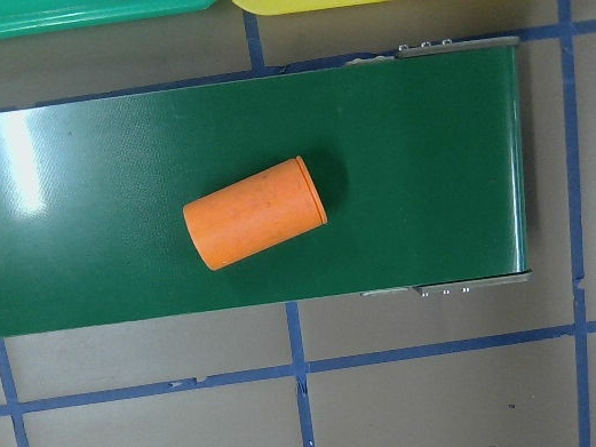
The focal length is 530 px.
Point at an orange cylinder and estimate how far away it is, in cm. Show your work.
Pixel: (271, 206)
Opposite edges: (192, 240), (315, 188)
Size in the image = sqrt((315 - 192)^2 + (240 - 188)^2) = 134 px
Real size ≈ 8.3 cm
Distance from the camera = focal length * real size / size in the image = 530 * 8.3 / 134 = 32.8 cm
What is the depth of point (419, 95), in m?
0.346
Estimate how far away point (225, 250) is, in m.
0.336
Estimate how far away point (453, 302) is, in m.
0.441
